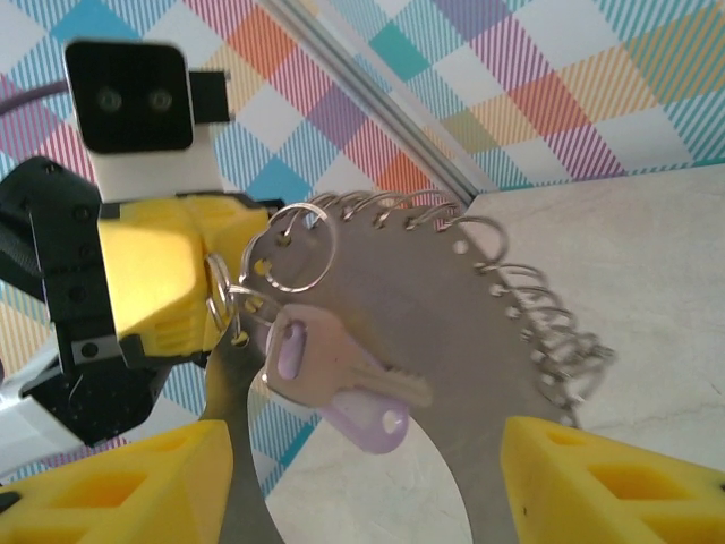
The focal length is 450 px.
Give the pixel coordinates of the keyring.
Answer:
(334, 252)

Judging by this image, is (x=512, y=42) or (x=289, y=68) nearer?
(x=512, y=42)

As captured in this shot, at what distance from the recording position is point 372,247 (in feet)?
0.420

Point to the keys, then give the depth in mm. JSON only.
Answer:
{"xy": [330, 365], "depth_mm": 123}

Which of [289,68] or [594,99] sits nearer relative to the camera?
[594,99]

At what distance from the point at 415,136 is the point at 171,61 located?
721 millimetres

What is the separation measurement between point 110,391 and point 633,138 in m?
0.619

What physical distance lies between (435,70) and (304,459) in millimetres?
657

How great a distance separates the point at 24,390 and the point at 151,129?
0.677 feet

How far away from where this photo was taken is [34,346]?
66.2 centimetres

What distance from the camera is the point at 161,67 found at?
17.1 centimetres

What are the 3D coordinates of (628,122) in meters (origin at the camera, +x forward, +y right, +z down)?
(0.538, 0.330, -0.184)

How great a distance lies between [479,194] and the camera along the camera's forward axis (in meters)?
0.859

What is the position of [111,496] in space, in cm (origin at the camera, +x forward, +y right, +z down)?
(7.2, -4.0, 3.7)

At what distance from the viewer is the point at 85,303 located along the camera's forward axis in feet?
0.561

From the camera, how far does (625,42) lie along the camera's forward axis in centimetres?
45.8

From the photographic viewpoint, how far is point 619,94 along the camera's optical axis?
51.3cm

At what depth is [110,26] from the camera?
66.6 centimetres
